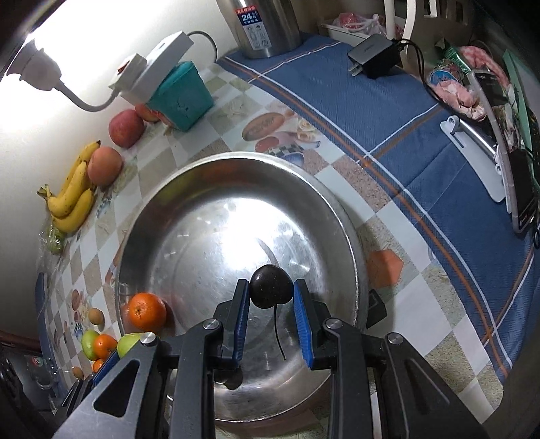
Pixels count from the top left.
excess range of pixel (152, 149) relative to the dark cherry near (271, 290) ... 6.2 inches
the bowl near (338, 209) distance from the dark cherry near (271, 290) ... 2.7 inches
spatial distance pixel (270, 318) to pixel (438, 285) ... 5.6 inches
pixel (438, 285) camera depth ... 4.8 inches
depth of the bowl near (338, 209) ... 5.2 inches
